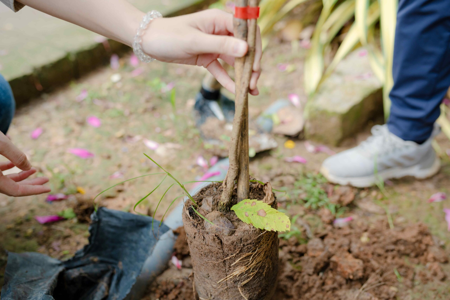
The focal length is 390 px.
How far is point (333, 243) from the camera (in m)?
0.750
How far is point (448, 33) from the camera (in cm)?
70.7
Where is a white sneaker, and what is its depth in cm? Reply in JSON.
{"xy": [383, 159], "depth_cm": 88.5}
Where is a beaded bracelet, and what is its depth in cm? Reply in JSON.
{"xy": [141, 33], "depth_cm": 53.3}
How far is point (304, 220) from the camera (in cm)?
81.3
